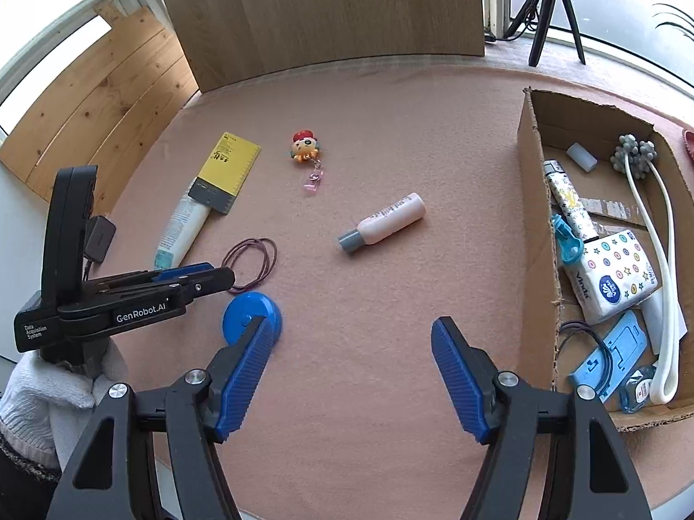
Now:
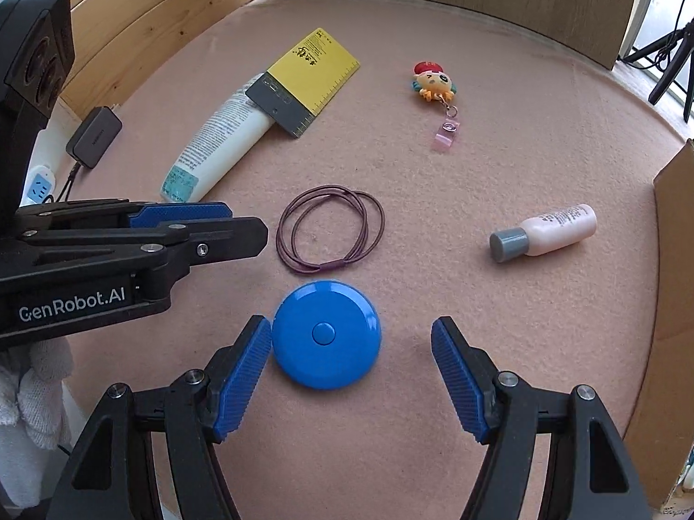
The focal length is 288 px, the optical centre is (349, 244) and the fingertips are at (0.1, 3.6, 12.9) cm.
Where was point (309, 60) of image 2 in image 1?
[223, 159]
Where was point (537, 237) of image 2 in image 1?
[365, 231]
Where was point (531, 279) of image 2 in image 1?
[378, 259]
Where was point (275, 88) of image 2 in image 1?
[205, 186]
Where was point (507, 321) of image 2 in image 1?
[361, 291]
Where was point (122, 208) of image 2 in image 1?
[146, 275]
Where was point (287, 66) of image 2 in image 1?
[209, 169]
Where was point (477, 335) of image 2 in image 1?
[340, 304]
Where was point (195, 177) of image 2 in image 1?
[171, 253]
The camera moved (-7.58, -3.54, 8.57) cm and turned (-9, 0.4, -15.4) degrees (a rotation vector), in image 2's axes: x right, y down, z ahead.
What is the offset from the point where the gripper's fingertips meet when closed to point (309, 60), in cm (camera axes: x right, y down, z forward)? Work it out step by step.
In image 1: (223, 159)
Lens distortion: too large to triangulate
Depth by eye ~ 17.7 cm
Right of the camera ~ -2.9 cm
Down from the camera ~ -13.4 cm
Offset = (right, down, depth) - fingertips = (-2.9, -13.4, 17.7) - (0.1, 3.6, 12.9) = (-3.0, -17.0, 4.8) cm
Would the fingertips close on that exact spot? no
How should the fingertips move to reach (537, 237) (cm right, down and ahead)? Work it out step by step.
In image 1: (365, 231)
Lens distortion: too large to triangulate
Depth by eye ~ 12.0 cm
Right of the camera ~ 9.3 cm
Down from the camera ~ -0.4 cm
Offset = (right, down, depth) - fingertips = (9.3, -0.4, 12.0) - (0.1, 3.6, 12.9) = (9.2, -4.0, -0.9) cm
Would the fingertips close on that exact spot? no
